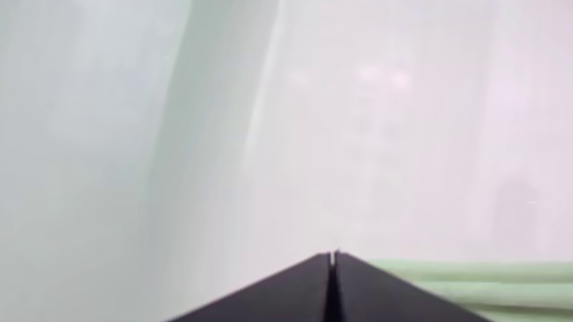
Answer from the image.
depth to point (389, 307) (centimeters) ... 7
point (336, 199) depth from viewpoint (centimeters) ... 71
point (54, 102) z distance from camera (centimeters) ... 71
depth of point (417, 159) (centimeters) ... 72
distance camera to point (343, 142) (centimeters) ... 72
